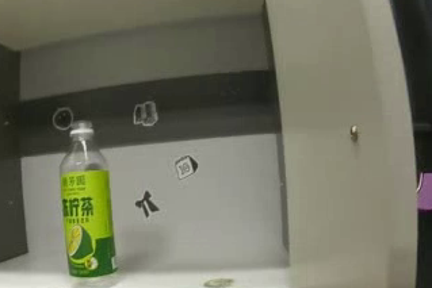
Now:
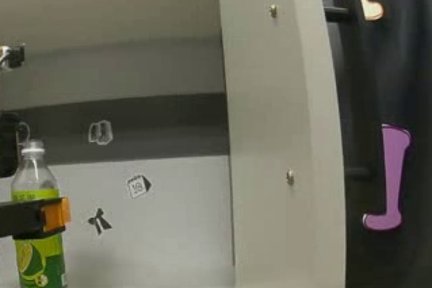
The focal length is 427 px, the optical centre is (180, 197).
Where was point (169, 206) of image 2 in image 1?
[218, 186]
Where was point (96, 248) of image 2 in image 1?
[145, 230]
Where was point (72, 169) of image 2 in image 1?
[118, 152]
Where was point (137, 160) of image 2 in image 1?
[183, 141]
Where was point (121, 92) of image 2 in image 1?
[163, 73]
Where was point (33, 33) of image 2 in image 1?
[71, 16]
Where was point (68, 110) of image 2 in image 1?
[111, 93]
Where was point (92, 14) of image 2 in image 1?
out of view
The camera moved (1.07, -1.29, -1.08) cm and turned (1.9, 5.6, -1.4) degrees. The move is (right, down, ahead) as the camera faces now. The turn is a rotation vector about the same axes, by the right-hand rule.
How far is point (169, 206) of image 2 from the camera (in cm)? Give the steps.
Match in image 1: (218, 186)
Lens distortion: small
Without the rotation = (218, 186) rotated by (-1.9, -5.6, 1.4) degrees = (176, 201)
Shift in x = 176 - 169 = 7 px, too small to triangulate
Depth by eye ≈ 73.6 cm
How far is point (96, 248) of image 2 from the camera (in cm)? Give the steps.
Match in image 1: (145, 230)
Lens distortion: too large to triangulate
Depth by eye ≈ 75.9 cm
